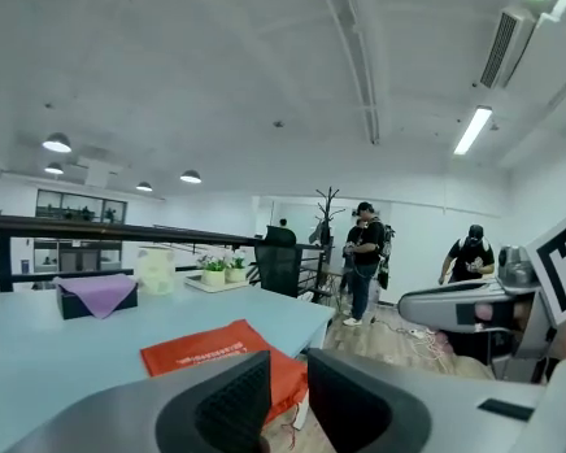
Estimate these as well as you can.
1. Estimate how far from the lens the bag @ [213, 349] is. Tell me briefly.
Approximately 0.37 m.
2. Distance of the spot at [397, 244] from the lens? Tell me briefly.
Depth: 3.58 m.
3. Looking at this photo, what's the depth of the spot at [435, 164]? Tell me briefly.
Estimated at 3.28 m.
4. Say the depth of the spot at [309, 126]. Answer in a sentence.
The depth is 3.98 m.
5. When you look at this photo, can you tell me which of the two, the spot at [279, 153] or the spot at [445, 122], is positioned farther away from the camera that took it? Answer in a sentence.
That would be the spot at [279, 153].
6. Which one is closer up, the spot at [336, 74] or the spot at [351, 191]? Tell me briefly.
The spot at [336, 74], by the look of it.
